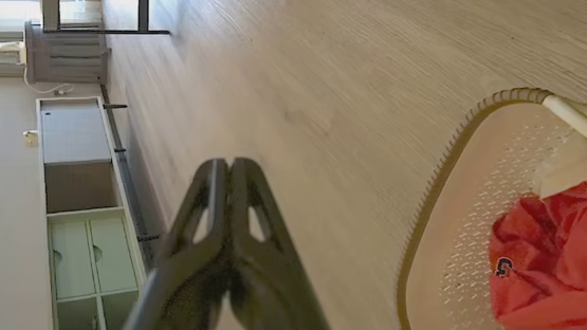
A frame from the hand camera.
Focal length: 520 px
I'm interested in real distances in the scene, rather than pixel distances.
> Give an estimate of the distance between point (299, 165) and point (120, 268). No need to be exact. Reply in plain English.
Point (299, 165) and point (120, 268) sit about 130cm from each other.
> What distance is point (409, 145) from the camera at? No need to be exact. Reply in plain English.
Looking through the camera, point (409, 145) is about 76cm away.
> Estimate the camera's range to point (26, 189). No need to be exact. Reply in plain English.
The distance between the lens and point (26, 189) is 282cm.
